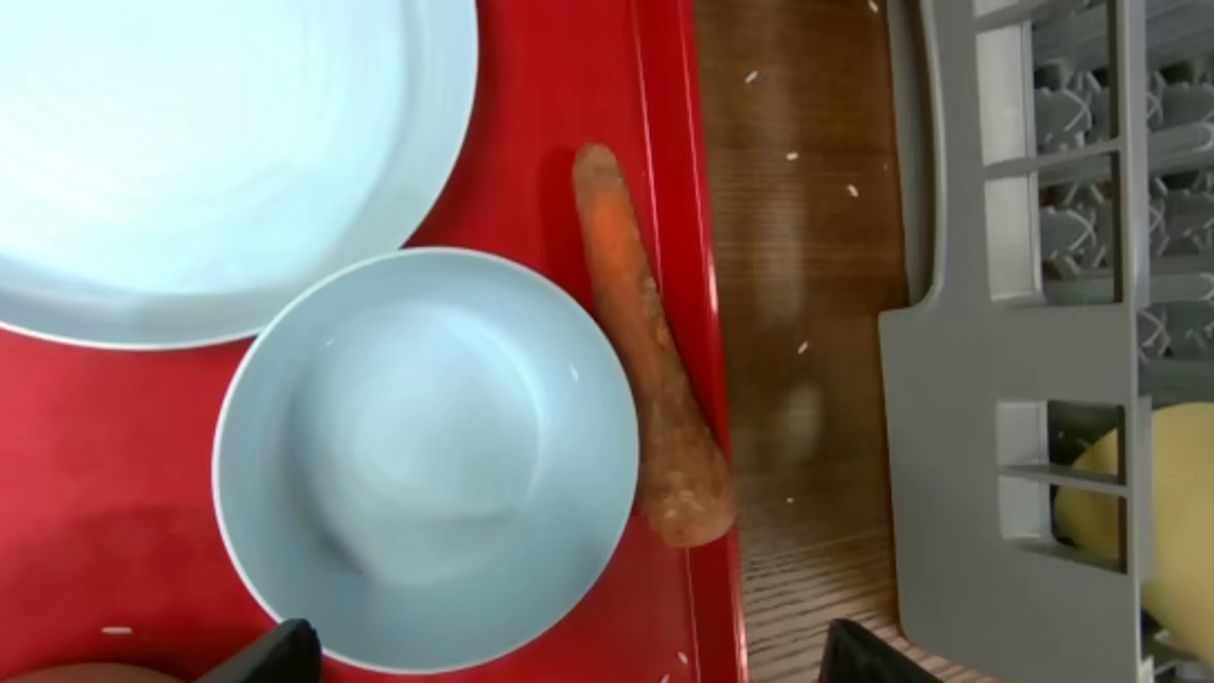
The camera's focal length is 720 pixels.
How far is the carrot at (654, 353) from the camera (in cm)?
24.8
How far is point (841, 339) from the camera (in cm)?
31.4
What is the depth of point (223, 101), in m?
0.211
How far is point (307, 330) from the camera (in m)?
0.202
